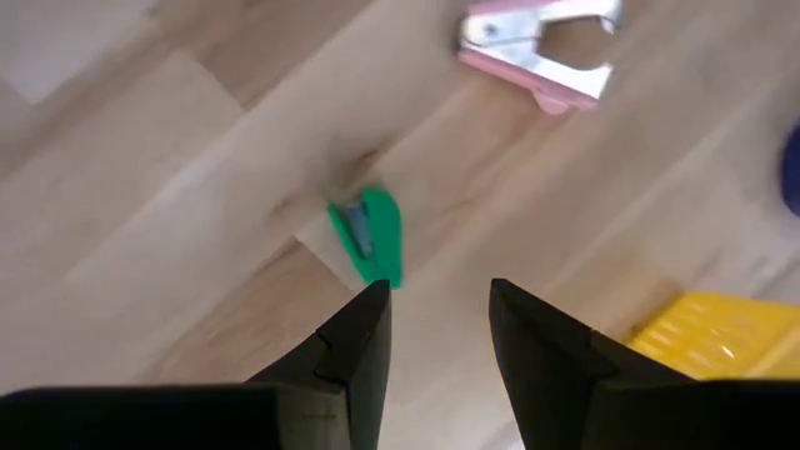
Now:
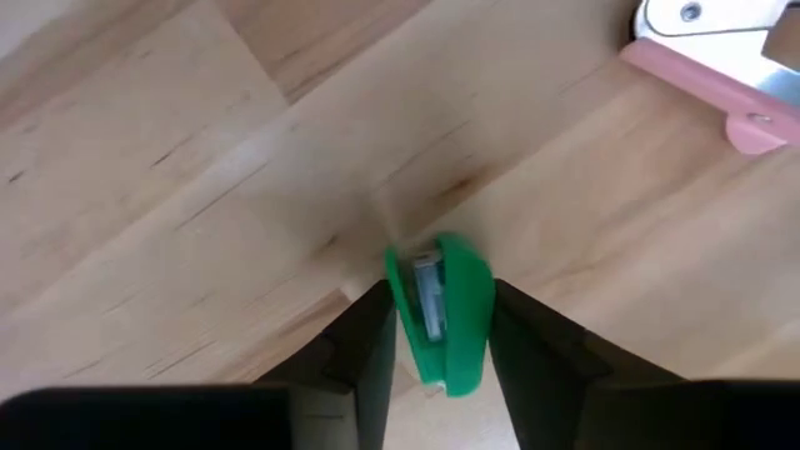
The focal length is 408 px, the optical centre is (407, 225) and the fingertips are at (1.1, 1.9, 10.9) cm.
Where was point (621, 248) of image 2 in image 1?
[485, 187]
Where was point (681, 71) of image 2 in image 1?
[495, 66]
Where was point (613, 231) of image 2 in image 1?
[477, 176]
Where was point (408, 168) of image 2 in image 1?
[332, 145]
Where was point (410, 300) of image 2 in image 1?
[349, 231]
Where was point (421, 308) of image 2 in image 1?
[355, 234]
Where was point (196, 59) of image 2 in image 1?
[178, 88]
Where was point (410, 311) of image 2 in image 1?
[350, 238]
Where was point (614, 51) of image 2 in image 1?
[454, 56]
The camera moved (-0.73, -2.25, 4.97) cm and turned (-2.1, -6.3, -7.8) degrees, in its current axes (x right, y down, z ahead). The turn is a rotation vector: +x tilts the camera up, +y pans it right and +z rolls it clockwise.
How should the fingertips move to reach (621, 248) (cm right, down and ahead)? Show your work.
Match in image 1: (485, 187)
Lens distortion: small
With the camera's turn undone = (485, 187) rotated by (2.1, 6.3, 7.8) degrees = (539, 185)
Shift in x = 539 - 621 = -82 px
Pixels from centre = 539 - 407 = 132 px
Depth = (focal length · move right - pixels from centre · move ahead) / shift = (408 · (-0.73) - 132 · 4.97) / (-82) = (-297.84 - 656.04) / (-82) = -953.88 / (-82) = 11.6 cm
Right of the camera = (x - centre x) · depth / focal length = (621 - 407) · 11.6 / 408 = 6.1 cm
Down from the camera = (y - centre y) · depth / focal length = (248 - 225) · 11.6 / 408 = 0.7 cm
From the fingertips = (right, down, depth) - fingertips = (6.1, 0.7, 11.6) - (1.1, 1.9, 10.9) = (5.0, -1.2, 0.7) cm
Between the fingers? no
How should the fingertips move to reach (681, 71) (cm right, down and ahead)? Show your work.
Match in image 1: (495, 66)
Lens distortion: small
With the camera's turn undone = (495, 66) rotated by (2.1, 6.3, 7.8) degrees = (568, 60)
Shift in x = 568 - 681 = -113 px
Pixels from centre = 568 - 407 = 161 px
Depth = (focal length · move right - pixels from centre · move ahead) / shift = (408 · (-0.73) - 161 · 4.97) / (-113) = (-297.84 - 800.17) / (-113) = -1098.01 / (-113) = 9.7 cm
Right of the camera = (x - centre x) · depth / focal length = (681 - 407) · 9.7 / 408 = 6.5 cm
Down from the camera = (y - centre y) · depth / focal length = (71 - 225) · 9.7 / 408 = -3.7 cm
From the fingertips = (right, down, depth) - fingertips = (6.5, -3.7, 9.7) - (1.1, 1.9, 10.9) = (5.4, -5.6, -1.2) cm
Between the fingers? no
